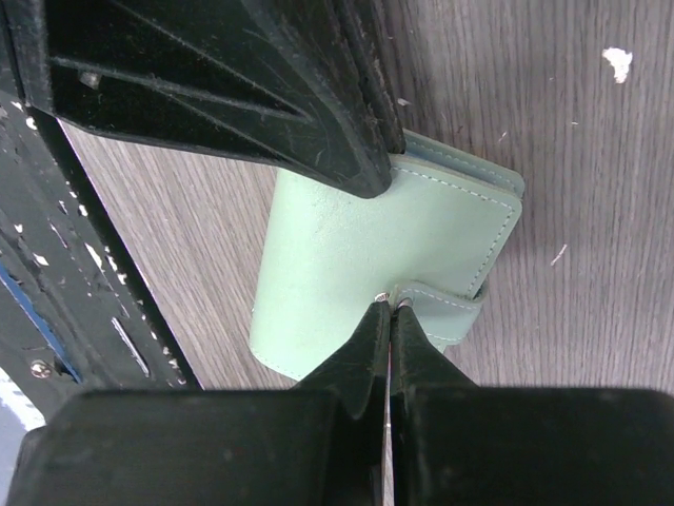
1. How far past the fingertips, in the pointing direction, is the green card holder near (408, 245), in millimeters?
13 mm.
